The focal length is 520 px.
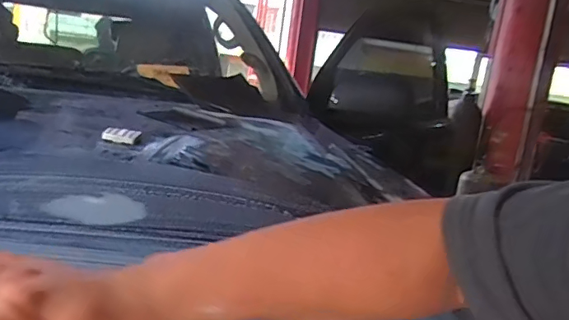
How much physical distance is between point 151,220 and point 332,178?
0.394 meters

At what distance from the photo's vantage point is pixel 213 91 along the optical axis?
56.83 inches

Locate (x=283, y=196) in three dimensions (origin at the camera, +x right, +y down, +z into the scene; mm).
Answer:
(-3, 49, 695)

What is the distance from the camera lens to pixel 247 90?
149.6 centimetres

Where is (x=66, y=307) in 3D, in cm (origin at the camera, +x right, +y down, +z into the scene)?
(-13.0, 8.7, 29.1)

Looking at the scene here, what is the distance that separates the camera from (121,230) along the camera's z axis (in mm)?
492

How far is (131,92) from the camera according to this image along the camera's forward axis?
1239 mm

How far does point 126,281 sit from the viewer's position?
321mm

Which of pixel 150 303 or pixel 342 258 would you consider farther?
pixel 342 258

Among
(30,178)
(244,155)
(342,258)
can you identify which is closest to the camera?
(342,258)

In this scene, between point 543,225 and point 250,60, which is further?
point 250,60

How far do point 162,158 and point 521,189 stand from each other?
48.8 centimetres

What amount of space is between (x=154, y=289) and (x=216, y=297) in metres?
0.042

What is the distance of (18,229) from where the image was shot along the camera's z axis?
1.482ft

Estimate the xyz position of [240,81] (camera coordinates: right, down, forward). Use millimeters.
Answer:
(-132, -228, 1511)

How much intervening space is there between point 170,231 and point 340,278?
0.742 feet

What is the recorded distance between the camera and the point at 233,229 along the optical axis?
554 mm

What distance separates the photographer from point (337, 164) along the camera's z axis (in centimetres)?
95.6

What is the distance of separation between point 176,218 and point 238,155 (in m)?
0.304

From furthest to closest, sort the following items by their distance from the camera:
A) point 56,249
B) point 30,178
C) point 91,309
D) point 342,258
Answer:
point 30,178
point 56,249
point 342,258
point 91,309

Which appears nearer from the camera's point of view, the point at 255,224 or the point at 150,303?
the point at 150,303

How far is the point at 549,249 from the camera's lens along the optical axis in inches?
12.16

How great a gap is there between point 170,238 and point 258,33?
1407 millimetres
